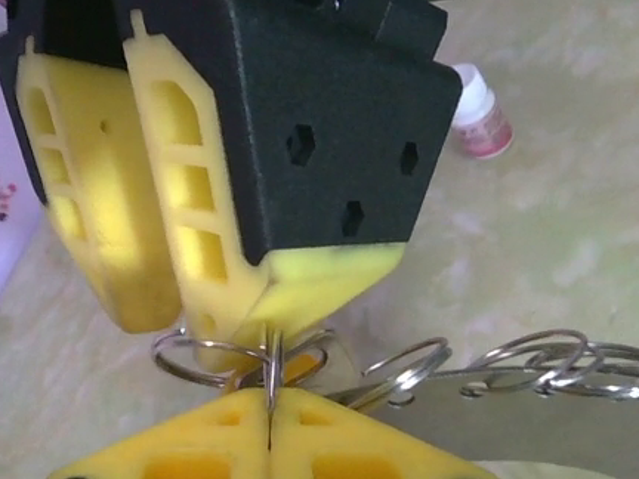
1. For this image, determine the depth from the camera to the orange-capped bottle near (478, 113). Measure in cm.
Somewhere near 31.5 centimetres.
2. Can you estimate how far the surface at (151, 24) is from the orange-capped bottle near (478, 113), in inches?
Straight line: 10.4 inches.
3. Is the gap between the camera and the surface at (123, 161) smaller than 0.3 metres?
Yes.
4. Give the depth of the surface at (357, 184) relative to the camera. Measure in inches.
The camera is 3.6 inches from the surface at (357, 184).
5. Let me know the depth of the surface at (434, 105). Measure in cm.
Estimated at 10.4 centimetres.
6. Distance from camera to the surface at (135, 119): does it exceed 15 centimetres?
No.
